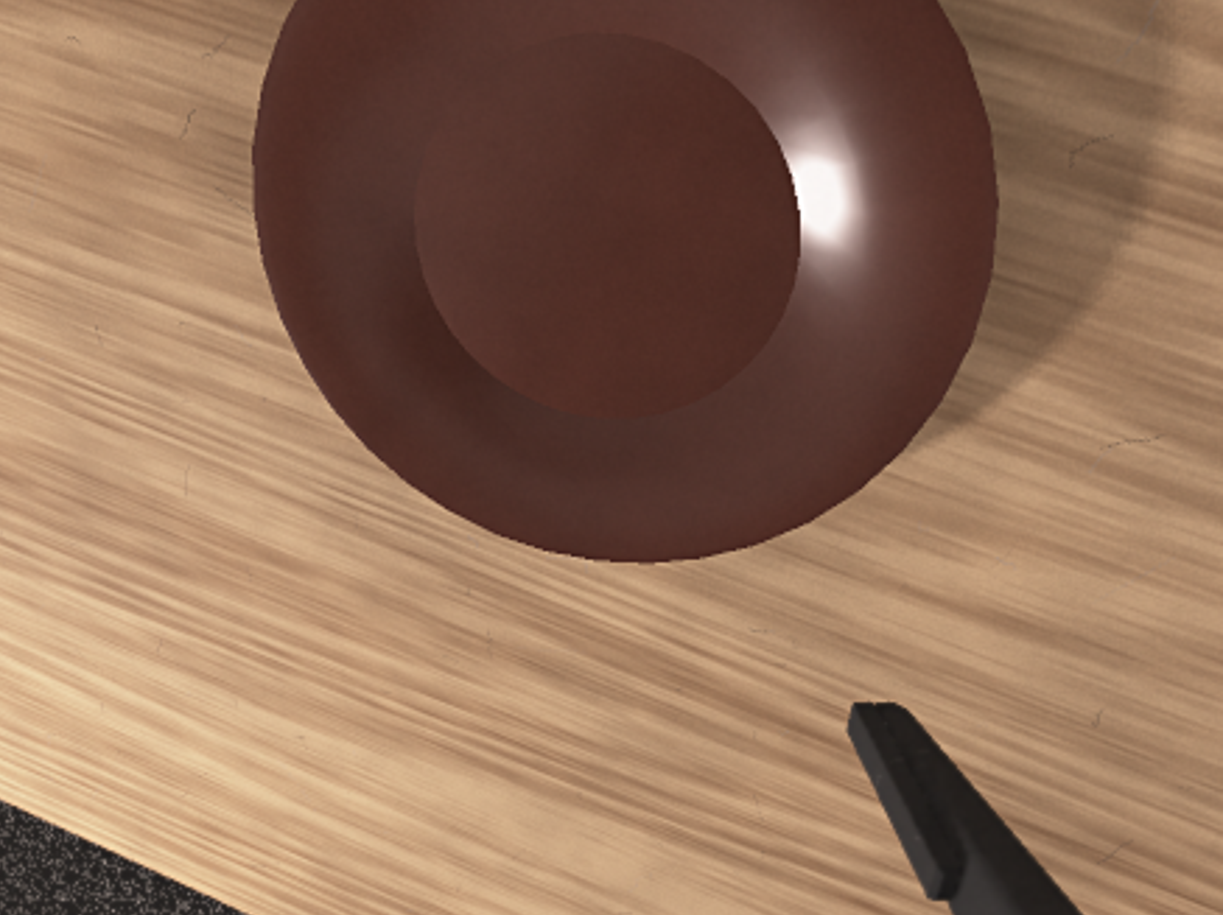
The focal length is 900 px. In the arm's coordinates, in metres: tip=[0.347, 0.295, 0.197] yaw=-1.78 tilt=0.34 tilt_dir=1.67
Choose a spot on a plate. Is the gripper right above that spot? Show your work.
Plate: pixel (625, 222)
Where the gripper would land: (631, 300)
Gap right in the image: about -0.003 m
Gap up in the image: about 0.017 m
Image right, in the arm's axes = (cos(yaw), sin(yaw)) = (cos(-1.78), sin(-1.78)) = (-0.208, -0.978)
Image up, in the arm's axes = (-sin(yaw), cos(yaw)) = (0.978, -0.208)
Move = gap right * image right + gap up * image up = -0.003 * (-0.208, -0.978) + 0.017 * (0.978, -0.208) = (0.017, -0.001) m
New position = tip + move = (0.347, 0.295) + (0.017, -0.001) = (0.364, 0.294) m
Length of the move = sqrt(0.017^2 + (-0.001)^2) = 0.017 m
Lined up (within 0.02 m)? 0.017 < 0.02, so yes
